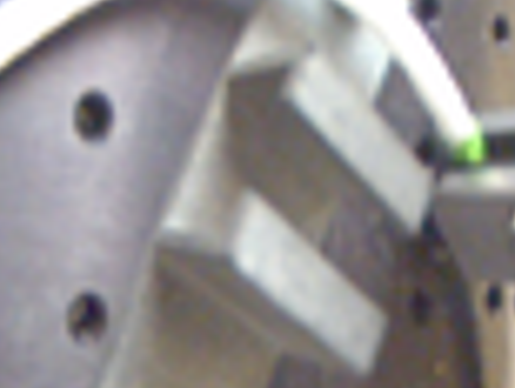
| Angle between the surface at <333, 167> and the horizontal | 87 degrees |
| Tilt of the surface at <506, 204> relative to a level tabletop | 89 degrees |
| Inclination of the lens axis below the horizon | 59 degrees |
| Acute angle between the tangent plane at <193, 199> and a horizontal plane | 11 degrees |
